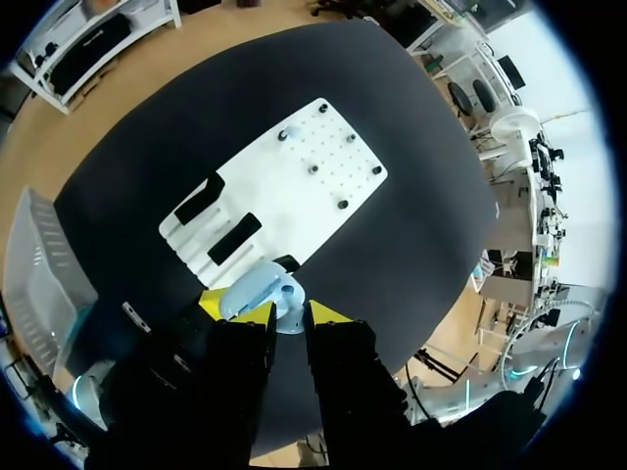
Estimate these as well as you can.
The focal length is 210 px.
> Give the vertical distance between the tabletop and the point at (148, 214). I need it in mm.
Around 0 millimeters
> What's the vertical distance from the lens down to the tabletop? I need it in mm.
Around 259 millimeters
